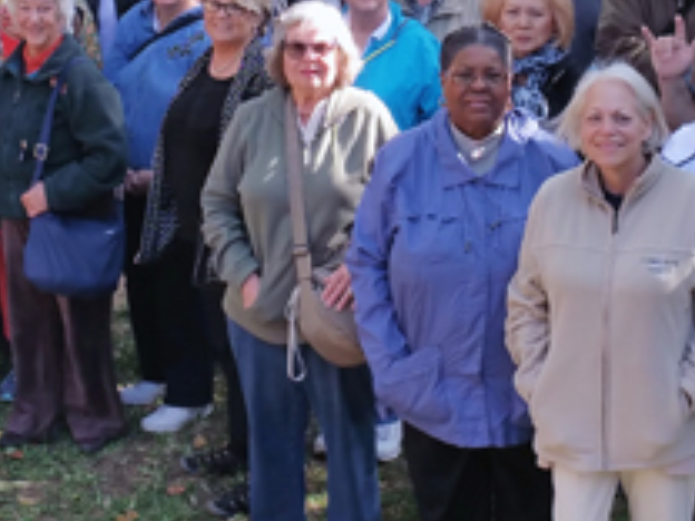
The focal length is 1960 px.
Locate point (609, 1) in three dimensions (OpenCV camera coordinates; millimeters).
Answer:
(754, -750, 5732)

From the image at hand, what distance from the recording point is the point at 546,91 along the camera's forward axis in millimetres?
5504

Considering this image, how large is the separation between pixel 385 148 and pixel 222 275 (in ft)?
2.12

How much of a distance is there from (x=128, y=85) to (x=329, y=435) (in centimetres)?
138

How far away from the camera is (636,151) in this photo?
13.8 feet

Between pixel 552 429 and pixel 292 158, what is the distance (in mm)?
1007

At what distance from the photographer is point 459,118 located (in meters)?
4.52

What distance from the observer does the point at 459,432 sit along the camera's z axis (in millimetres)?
4611

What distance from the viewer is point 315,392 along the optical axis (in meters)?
5.05

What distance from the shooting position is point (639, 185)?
4214 millimetres

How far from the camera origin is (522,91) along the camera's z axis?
17.0ft

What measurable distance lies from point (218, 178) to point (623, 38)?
1.37 m

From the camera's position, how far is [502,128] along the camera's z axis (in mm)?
4529

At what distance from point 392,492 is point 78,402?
1.03 m

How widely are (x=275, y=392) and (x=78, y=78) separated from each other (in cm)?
115

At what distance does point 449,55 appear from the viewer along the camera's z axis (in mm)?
4529

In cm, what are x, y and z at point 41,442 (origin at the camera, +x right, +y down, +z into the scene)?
(-94, 56, 602)

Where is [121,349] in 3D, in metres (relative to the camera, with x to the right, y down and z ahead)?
(-0.78, 0.31, 6.78)
